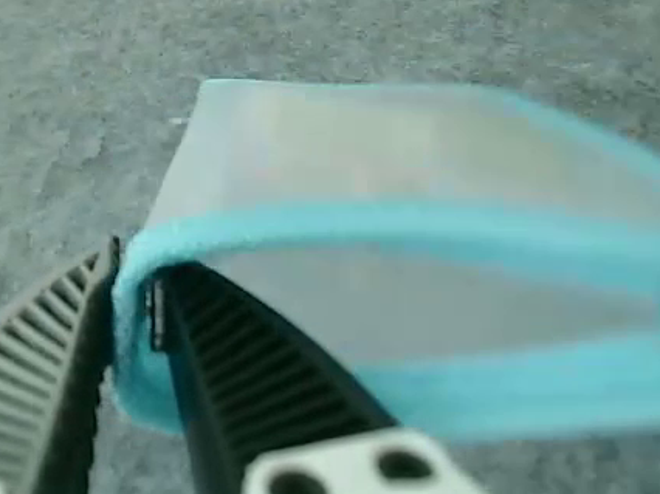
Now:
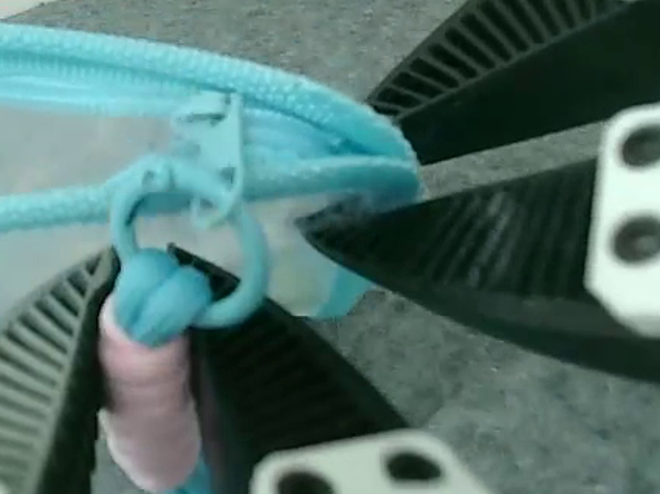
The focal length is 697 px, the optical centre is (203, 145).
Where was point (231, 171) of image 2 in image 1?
moved
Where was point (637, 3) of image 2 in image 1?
moved
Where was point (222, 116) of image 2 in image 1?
moved
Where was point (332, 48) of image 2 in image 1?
out of view
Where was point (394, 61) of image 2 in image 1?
out of view
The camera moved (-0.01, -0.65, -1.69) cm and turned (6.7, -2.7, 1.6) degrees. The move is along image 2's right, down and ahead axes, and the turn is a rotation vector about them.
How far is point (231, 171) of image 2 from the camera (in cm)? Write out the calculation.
Same point in image 1: it moved, so can't triangulate
Estimated depth ≈ 10.5 cm
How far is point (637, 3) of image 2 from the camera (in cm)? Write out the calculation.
Same point in image 1: it moved, so can't triangulate
Estimated depth ≈ 9.5 cm
